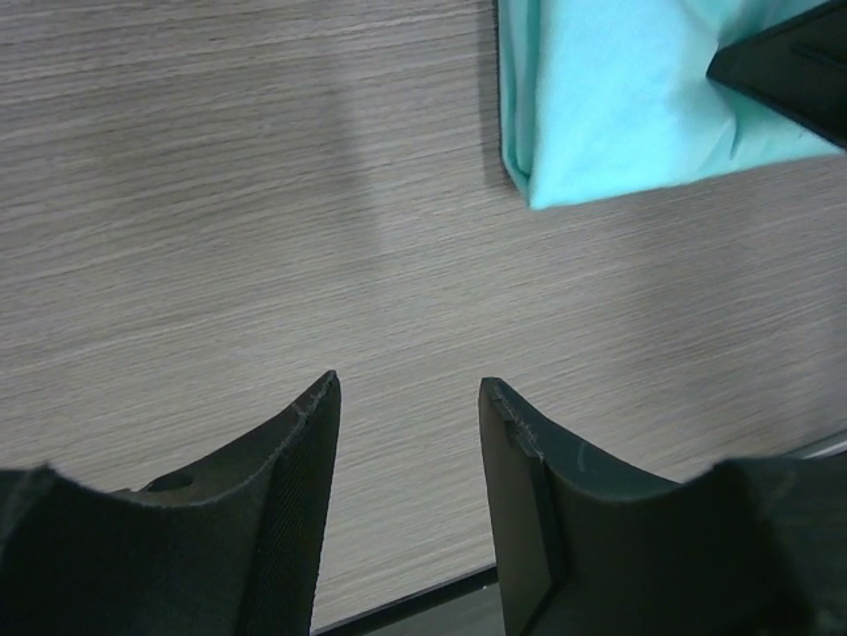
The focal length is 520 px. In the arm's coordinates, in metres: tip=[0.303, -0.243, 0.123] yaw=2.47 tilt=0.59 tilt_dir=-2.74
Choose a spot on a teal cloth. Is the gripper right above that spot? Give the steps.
Teal cloth: at (613, 111)
Spot straight below the gripper: (343, 279)
Error right in the picture ≈ 0.124 m
Error up in the picture ≈ 0.076 m
Picture right, in the arm's axes = (cos(yaw), sin(yaw)) = (cos(2.47), sin(2.47)) = (-0.783, 0.622)
Picture up, in the arm's axes = (-sin(yaw), cos(yaw)) = (-0.622, -0.783)
Move = error right × picture right + error up × picture up = 0.124 × (-0.783, 0.622) + 0.076 × (-0.622, -0.783) = (-0.144, 0.018) m
Target = tip + move = (0.303, -0.243) + (-0.144, 0.018) = (0.159, -0.225) m
Distance to move = √((-0.144)² + 0.018²) = 0.145 m
Lined up (within 0.02 m)? 0.145 ≥ 0.02, so no
